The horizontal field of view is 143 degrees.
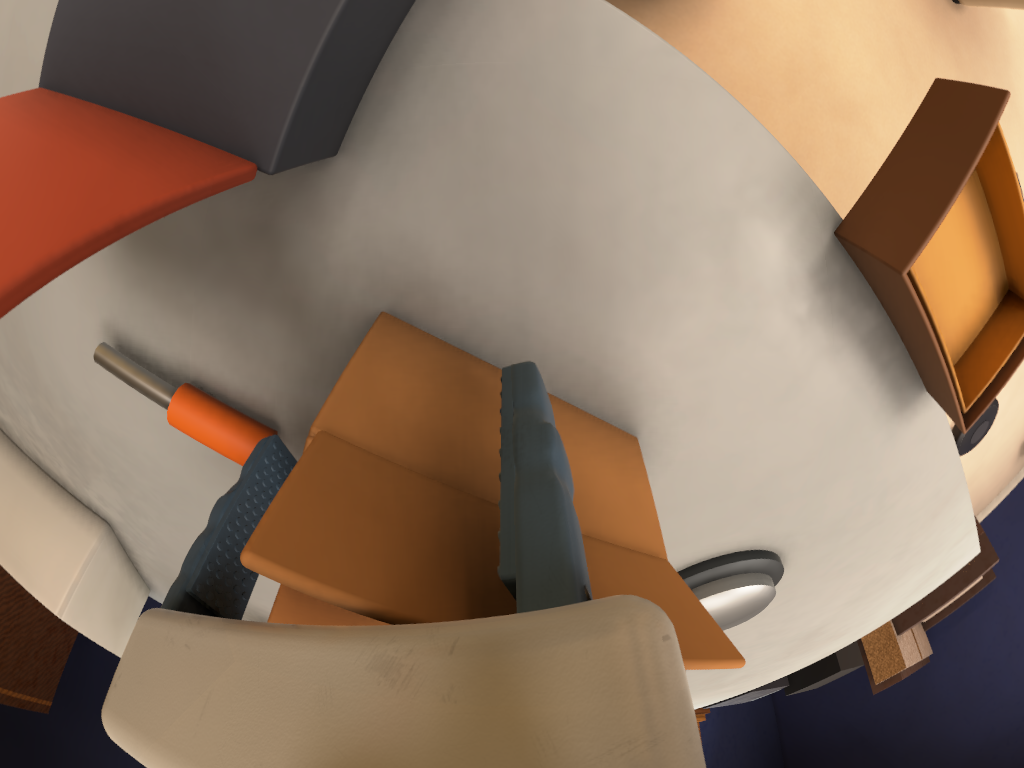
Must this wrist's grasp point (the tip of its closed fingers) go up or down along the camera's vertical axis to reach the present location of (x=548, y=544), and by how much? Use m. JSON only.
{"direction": "down", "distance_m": 0.026}

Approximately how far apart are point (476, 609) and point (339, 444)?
0.063m

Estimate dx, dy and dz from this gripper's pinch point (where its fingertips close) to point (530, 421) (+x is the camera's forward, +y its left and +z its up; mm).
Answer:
(-34, -5, -6)

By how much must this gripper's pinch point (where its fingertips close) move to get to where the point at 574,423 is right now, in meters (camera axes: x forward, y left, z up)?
(0.058, -0.031, -0.016)

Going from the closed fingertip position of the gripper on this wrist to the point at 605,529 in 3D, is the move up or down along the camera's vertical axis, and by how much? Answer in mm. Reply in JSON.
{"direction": "down", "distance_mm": 54}

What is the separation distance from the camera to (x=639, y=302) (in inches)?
6.79

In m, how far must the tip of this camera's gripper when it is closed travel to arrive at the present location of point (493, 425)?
0.029

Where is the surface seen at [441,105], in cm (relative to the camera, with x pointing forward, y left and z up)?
(12.6, 2.6, 10.3)

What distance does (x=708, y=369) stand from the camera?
0.192m

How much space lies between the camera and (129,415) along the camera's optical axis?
0.233 metres

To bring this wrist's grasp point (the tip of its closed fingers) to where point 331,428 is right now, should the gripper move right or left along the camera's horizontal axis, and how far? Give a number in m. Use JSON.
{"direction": "left", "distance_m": 0.055}

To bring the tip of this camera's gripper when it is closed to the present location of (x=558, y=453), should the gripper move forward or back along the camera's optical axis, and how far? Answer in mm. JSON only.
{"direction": "back", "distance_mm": 43}

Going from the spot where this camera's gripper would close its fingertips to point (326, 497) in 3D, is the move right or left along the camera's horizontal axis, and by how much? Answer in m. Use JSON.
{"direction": "left", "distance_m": 0.042}

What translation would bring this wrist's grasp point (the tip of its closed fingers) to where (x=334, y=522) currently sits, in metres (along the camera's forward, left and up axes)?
(-0.057, 0.038, -0.026)

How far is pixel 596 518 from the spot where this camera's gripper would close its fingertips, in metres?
0.062

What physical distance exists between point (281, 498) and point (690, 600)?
135 millimetres

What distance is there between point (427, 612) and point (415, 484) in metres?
0.049

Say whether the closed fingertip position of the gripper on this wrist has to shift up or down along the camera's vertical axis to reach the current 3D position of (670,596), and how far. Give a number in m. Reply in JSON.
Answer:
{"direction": "down", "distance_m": 0.070}

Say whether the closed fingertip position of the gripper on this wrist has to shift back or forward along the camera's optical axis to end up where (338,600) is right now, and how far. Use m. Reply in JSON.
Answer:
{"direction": "back", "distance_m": 0.075}

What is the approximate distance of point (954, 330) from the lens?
153 mm
